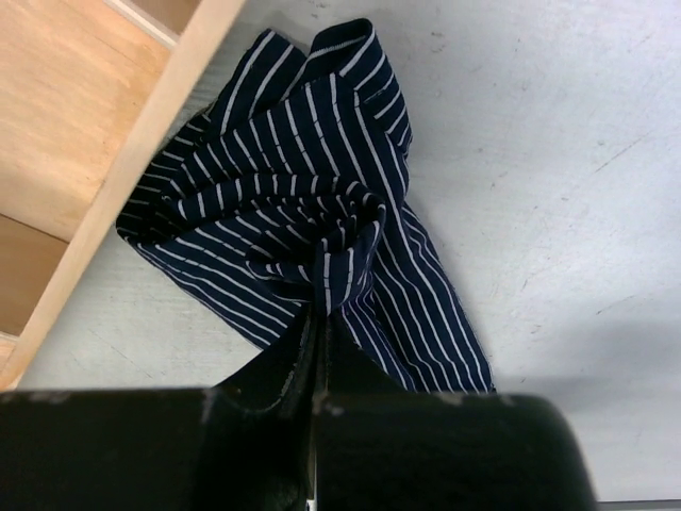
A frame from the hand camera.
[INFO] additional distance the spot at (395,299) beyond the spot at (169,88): 11.4 centimeters
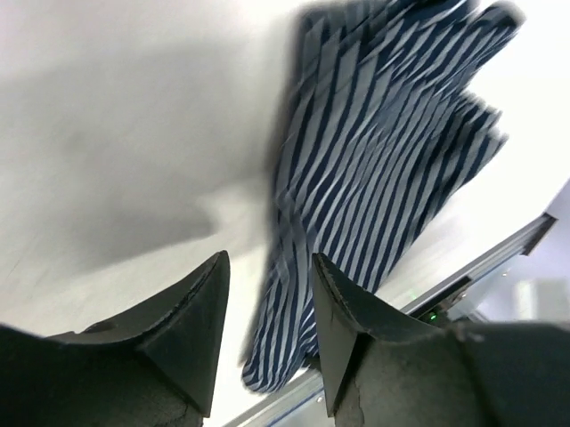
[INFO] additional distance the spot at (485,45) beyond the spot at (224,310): 2.8 centimeters
